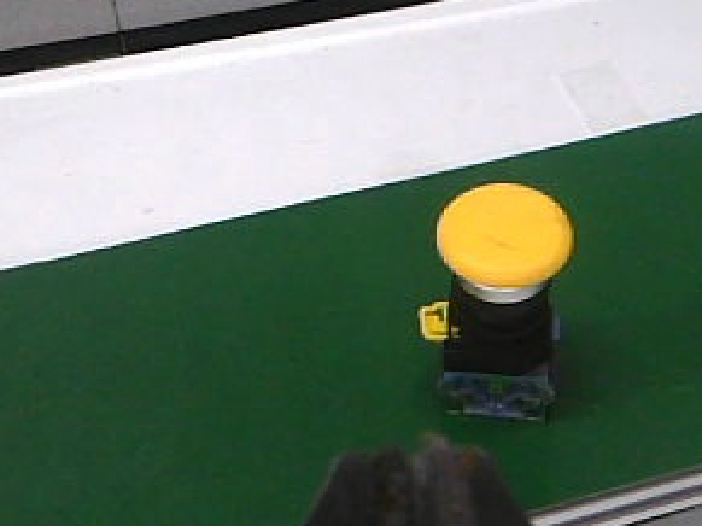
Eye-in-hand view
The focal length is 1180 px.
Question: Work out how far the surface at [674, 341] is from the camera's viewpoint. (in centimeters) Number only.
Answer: 38.5

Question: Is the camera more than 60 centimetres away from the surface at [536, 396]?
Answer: No

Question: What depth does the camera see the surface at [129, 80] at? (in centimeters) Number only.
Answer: 60.0

